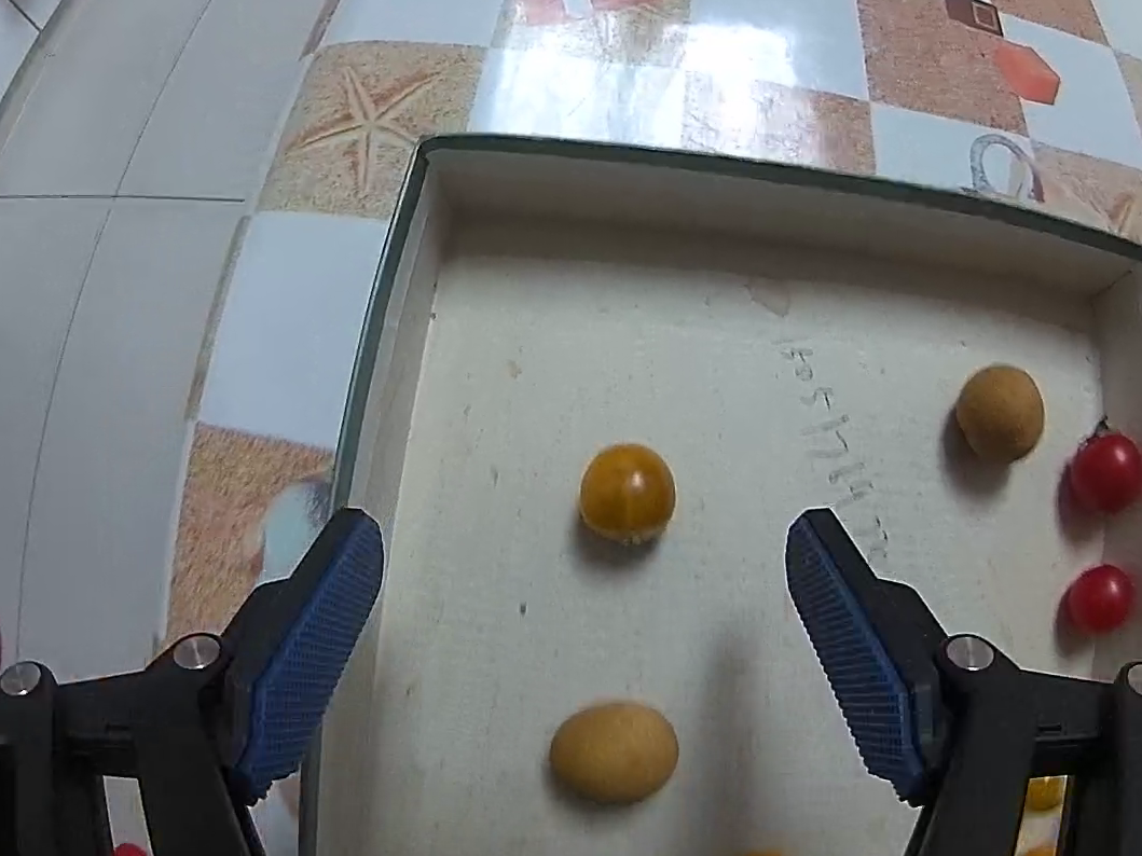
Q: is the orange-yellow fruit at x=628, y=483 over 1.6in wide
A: no
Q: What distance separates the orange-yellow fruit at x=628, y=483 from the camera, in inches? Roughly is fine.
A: Around 6in.
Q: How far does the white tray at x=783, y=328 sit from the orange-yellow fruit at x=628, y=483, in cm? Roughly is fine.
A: Best guess: 6cm.
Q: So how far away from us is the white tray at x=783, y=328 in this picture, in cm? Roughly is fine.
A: Roughly 17cm.
